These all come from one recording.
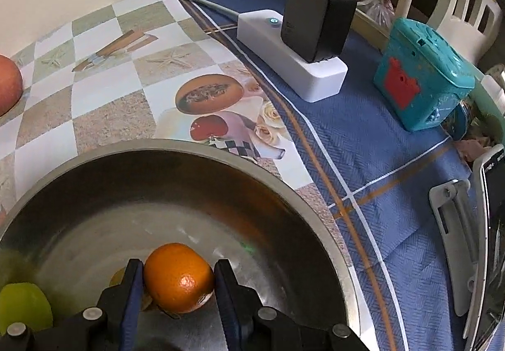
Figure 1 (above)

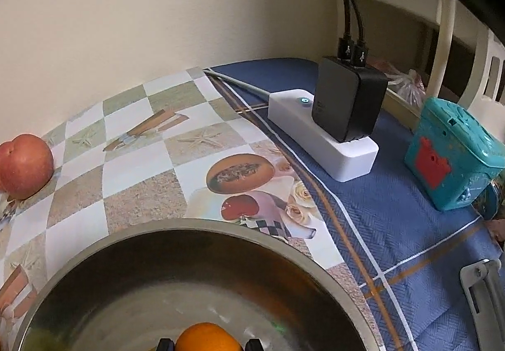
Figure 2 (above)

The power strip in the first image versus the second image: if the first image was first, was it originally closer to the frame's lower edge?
no
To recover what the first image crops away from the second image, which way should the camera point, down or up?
up
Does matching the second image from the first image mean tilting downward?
no
